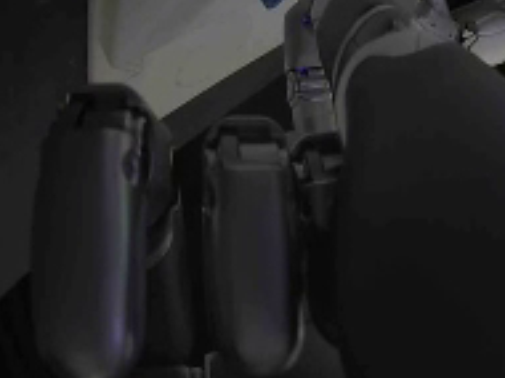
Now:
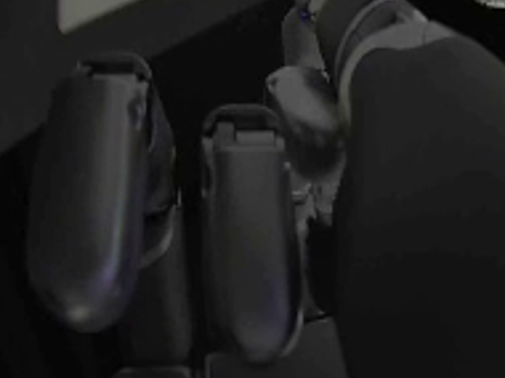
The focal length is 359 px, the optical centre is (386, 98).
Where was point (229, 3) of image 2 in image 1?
[249, 89]
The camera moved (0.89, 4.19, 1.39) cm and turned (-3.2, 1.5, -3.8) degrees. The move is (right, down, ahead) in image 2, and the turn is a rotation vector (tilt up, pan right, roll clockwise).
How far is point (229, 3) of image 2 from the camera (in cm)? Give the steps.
Match in image 1: (249, 89)
Lens distortion: too large to triangulate
Depth by eye ≈ 35.6 cm
